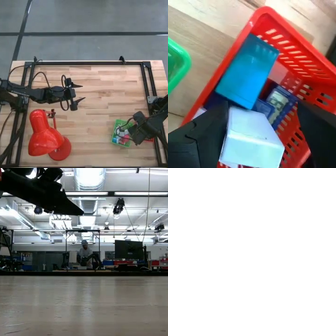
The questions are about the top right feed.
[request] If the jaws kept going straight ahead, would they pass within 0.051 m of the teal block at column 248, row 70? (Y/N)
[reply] Y
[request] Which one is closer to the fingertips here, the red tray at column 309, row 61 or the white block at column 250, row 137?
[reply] The white block, it's closer.
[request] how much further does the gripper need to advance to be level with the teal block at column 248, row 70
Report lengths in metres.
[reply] 0.030 m more.
